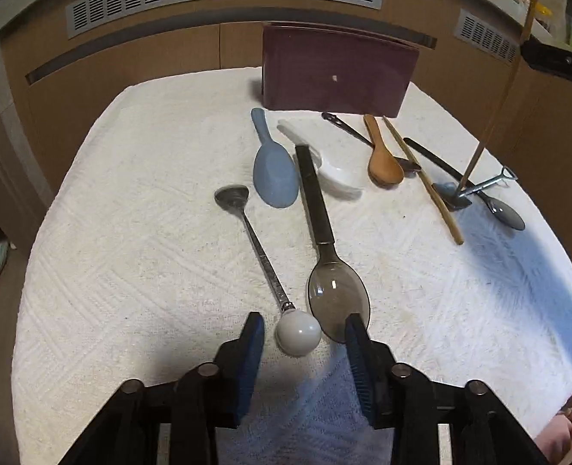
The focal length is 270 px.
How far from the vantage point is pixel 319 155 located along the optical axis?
0.227 m

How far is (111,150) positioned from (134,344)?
215mm

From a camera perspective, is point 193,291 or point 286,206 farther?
point 286,206

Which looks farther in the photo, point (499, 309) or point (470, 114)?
point (470, 114)

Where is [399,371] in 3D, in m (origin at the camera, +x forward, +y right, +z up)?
(0.071, 0.036, -0.044)

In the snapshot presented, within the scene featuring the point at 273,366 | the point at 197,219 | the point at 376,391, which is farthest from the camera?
the point at 197,219

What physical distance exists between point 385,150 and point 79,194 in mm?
290

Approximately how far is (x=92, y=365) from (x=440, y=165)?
0.338 metres

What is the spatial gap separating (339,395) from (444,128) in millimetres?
370

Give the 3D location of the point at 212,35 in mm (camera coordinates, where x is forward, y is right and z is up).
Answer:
(362, -136, 352)

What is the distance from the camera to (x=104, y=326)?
121mm

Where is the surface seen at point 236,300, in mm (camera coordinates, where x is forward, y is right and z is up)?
(139, -27, -37)

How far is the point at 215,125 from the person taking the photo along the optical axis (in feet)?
0.850

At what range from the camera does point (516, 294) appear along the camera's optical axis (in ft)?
0.473

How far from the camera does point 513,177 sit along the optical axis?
0.261m

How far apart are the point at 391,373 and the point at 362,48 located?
301 millimetres

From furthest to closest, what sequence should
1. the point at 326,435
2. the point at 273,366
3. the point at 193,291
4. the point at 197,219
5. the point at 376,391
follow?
the point at 197,219
the point at 193,291
the point at 273,366
the point at 326,435
the point at 376,391

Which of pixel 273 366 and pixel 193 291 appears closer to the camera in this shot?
pixel 273 366

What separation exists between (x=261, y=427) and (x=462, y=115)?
77.6cm

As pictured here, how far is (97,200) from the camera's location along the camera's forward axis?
184 millimetres

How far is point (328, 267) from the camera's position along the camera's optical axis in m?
0.147

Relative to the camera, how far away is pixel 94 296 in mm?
131

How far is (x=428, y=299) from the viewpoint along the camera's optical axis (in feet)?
0.470
